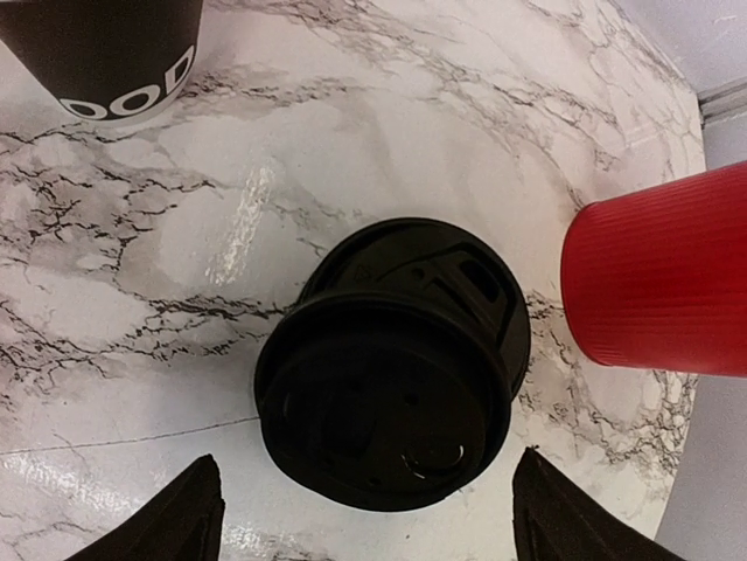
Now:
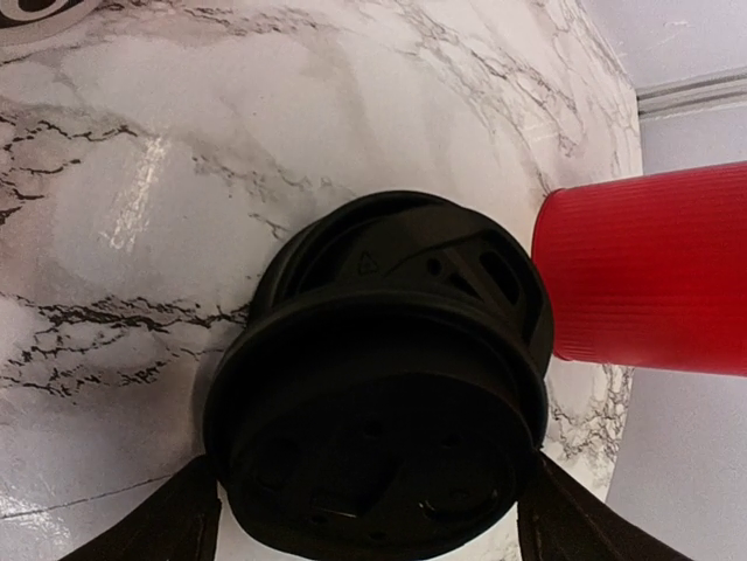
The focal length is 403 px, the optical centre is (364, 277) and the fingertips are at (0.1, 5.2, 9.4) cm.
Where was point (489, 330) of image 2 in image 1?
[445, 317]
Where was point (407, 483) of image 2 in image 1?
[388, 434]
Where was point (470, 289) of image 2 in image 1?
[450, 290]
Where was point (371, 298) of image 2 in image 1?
[357, 293]
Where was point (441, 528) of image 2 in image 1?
[424, 482]
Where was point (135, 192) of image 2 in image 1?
[215, 225]
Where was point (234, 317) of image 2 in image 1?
[285, 311]
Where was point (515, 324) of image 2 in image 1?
[492, 317]
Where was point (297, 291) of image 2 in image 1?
[315, 293]
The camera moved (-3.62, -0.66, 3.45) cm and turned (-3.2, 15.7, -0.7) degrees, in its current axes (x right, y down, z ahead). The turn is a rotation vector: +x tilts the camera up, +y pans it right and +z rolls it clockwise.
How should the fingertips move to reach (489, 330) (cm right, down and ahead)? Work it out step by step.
In image 1: (445, 317)
Lens distortion: small
Without the rotation = (445, 317) rotated by (3.2, -15.7, 0.7) degrees = (333, 294)
Parallax in x = 333 - 489 = -156 px
Pixels from centre = 333 - 364 = -31 px
Depth = (focal length · move right - pixels from centre · move ahead) / parallax = (403 · (-3.62) - (-31) · 3.45) / (-156) = (-1458.86 - (-106.95)) / (-156) = -1351.91 / (-156) = 8.7 cm
Right of the camera = (x - centre x) · depth / focal length = (489 - 364) · 8.7 / 403 = 2.7 cm
Down from the camera = (y - centre y) · depth / focal length = (330 - 277) · 8.7 / 403 = 1.1 cm
Offset = (right, down, depth) - fingertips = (2.7, 1.1, 8.7) - (0.1, 5.2, 9.4) = (2.6, -4.1, -0.7) cm
Is that point where the fingertips would close? no
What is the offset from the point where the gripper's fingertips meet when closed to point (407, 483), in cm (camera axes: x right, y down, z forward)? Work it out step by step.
In image 1: (388, 434)
Lens distortion: large, but it mostly cancels out here
Without the rotation = (388, 434) rotated by (3.2, -15.7, 0.7) degrees = (275, 411)
Parallax in x = 275 - 407 = -132 px
Pixels from centre = 275 - 364 = -89 px
Depth = (focal length · move right - pixels from centre · move ahead) / parallax = (403 · (-3.62) - (-89) · 3.45) / (-132) = (-1458.86 - (-307.05)) / (-132) = -1151.81 / (-132) = 8.7 cm
Right of the camera ≈ 1.0 cm
Down from the camera ≈ 4.9 cm
Offset = (right, down, depth) - fingertips = (1.0, 4.9, 8.7) - (0.1, 5.2, 9.4) = (0.9, -0.3, -0.7) cm
Is that point where the fingertips would close? yes
